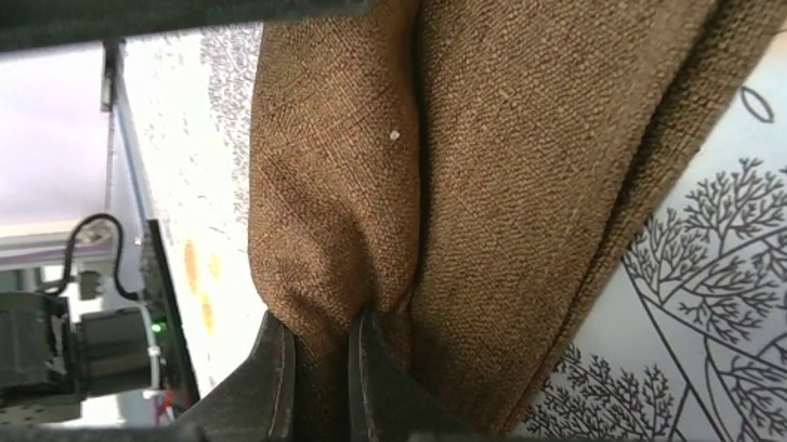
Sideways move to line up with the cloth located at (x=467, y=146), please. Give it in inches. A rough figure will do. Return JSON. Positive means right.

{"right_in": 1}

